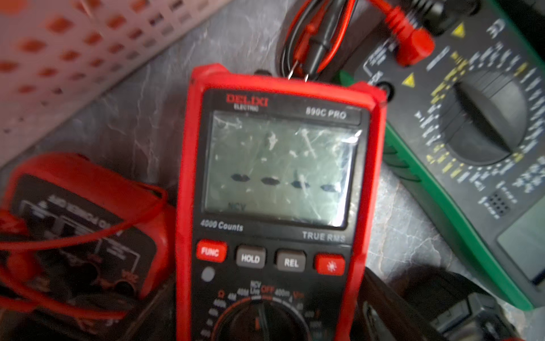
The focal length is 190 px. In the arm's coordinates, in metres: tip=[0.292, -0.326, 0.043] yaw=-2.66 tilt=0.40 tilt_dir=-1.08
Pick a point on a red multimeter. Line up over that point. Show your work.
Red multimeter: at (274, 177)
Going straight down, the gripper lands at: (270, 277)
Gap right in the picture: about 0.002 m
Gap up in the picture: about 0.049 m
Picture right, in the arm's axes = (cos(yaw), sin(yaw)) = (cos(-2.66), sin(-2.66)) = (-0.886, -0.463)
Picture up, in the arm's axes = (-sin(yaw), cos(yaw)) = (0.463, -0.886)
Move = gap right * picture right + gap up * picture up = 0.002 * (-0.886, -0.463) + 0.049 * (0.463, -0.886) = (0.021, -0.044) m
Goal = tip + move = (0.292, -0.326) + (0.021, -0.044) = (0.313, -0.370) m
Distance to move = sqrt(0.021^2 + (-0.044)^2) = 0.049 m
Lined up already (within 0.02 m)? 0.049 >= 0.02, so no
